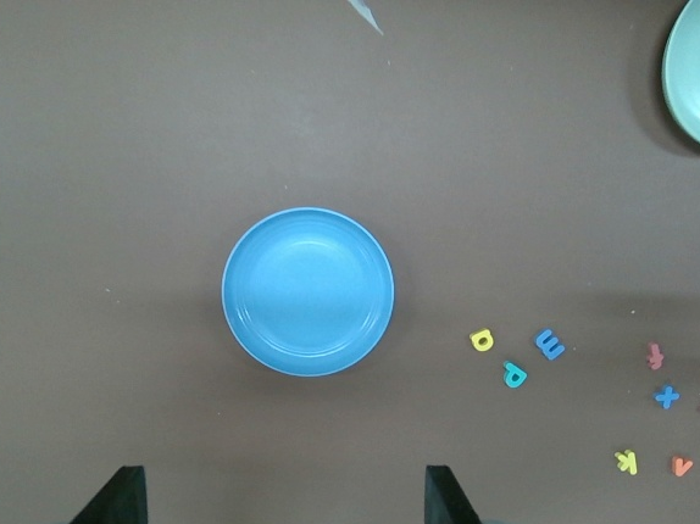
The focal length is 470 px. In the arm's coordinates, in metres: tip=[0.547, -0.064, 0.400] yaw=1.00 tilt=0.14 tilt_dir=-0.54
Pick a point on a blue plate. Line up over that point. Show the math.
Blue plate: pixel (306, 285)
Spot straight below the gripper: (306, 274)
Offset right in the image ≈ -0.001 m
Offset up in the image ≈ -0.014 m
Image right, in the arm's axes = (cos(yaw), sin(yaw)) = (cos(1.00), sin(1.00)) = (0.540, 0.841)
Image up, in the arm's axes = (-sin(yaw), cos(yaw)) = (-0.841, 0.540)
Move = offset right × image right + offset up × image up = -0.001 × (0.540, 0.841) + (-0.014) × (-0.841, 0.540) = (0.011, -0.008) m
New position = tip + move = (0.547, -0.064) + (0.011, -0.008) = (0.558, -0.072) m
Length of the move = √(0.011² + (-0.008)²) = 0.014 m
Lined up already (within 0.02 m)? 0.014 < 0.02, so yes
